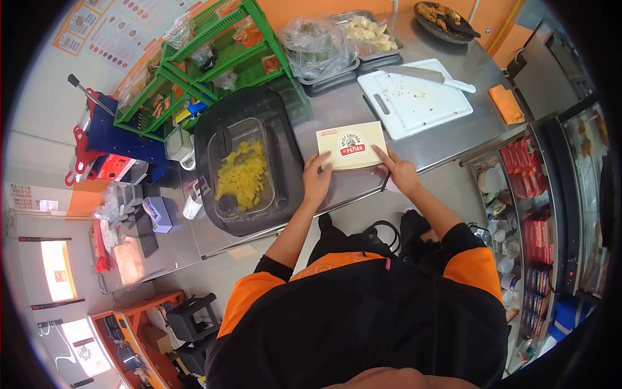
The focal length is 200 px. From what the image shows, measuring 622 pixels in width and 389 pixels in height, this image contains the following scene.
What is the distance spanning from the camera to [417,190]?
0.437 metres

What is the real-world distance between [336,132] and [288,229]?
0.277 metres

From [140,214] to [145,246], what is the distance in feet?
0.584

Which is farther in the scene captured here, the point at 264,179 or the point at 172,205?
the point at 172,205

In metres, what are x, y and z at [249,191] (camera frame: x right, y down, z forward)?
(-0.186, -0.030, 0.582)

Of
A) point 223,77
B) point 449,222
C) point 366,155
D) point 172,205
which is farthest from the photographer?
point 172,205

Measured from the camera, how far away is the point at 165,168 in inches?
27.79

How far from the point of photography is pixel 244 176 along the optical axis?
0.572 metres

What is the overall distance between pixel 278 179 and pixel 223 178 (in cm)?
18.1

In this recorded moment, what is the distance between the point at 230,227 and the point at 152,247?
1.759ft

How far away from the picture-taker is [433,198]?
0.408 metres

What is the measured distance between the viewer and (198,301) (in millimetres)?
1636

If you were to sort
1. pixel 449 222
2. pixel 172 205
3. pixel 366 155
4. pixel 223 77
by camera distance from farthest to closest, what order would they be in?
pixel 172 205 > pixel 223 77 > pixel 366 155 > pixel 449 222

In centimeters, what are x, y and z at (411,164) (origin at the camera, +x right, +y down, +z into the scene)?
(25.4, -9.3, 45.6)

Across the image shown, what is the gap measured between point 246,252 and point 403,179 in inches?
44.18

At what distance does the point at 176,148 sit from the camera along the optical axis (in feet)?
1.990

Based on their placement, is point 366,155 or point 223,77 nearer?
point 366,155

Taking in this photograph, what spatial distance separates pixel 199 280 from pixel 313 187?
206.9 cm

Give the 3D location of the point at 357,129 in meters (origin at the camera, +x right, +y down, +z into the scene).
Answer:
(0.122, -0.189, 0.494)

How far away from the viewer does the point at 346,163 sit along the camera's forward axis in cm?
49.2

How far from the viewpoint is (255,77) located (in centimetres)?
64.1

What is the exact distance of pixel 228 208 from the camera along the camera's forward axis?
561 millimetres

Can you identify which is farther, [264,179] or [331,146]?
[264,179]
